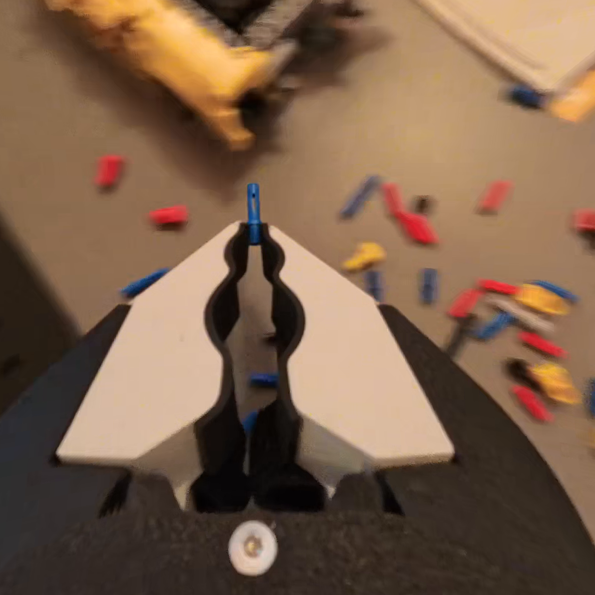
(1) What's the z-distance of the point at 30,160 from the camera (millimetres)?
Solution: 200 mm
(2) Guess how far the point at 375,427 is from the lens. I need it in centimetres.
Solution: 7.1 cm
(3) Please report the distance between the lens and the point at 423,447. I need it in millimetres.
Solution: 69 mm
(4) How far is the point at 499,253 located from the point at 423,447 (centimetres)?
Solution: 14.7 cm
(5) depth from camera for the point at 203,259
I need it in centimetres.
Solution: 11.0 cm
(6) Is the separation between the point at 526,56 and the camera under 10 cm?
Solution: No
